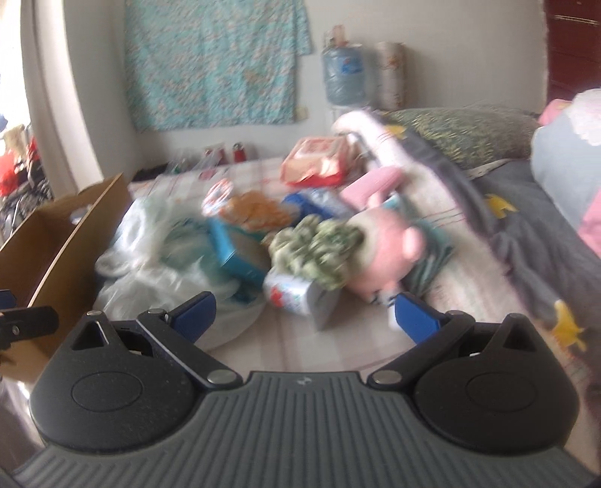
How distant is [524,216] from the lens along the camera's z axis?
319mm

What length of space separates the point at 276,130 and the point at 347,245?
1.860 meters

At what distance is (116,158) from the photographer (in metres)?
1.565

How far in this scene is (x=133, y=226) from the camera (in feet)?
1.015

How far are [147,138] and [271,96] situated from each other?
1.005m

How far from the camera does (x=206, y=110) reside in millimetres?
1816

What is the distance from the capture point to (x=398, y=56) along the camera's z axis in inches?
59.39

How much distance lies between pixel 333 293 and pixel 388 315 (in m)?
0.068

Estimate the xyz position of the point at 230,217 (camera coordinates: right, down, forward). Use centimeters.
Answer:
(-8.6, -1.3, 31.9)

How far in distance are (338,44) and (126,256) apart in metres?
1.746

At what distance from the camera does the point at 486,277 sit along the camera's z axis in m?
0.258

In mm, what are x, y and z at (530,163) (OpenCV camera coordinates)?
(465, -137, 429)

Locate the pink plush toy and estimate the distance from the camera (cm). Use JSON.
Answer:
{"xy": [387, 244], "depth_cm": 27.0}

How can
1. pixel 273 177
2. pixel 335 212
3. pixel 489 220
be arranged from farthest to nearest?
pixel 273 177, pixel 335 212, pixel 489 220

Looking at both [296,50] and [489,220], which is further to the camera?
[296,50]

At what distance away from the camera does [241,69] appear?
5.538 feet

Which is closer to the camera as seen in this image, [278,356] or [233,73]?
[278,356]

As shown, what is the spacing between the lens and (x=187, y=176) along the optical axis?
28.65 inches
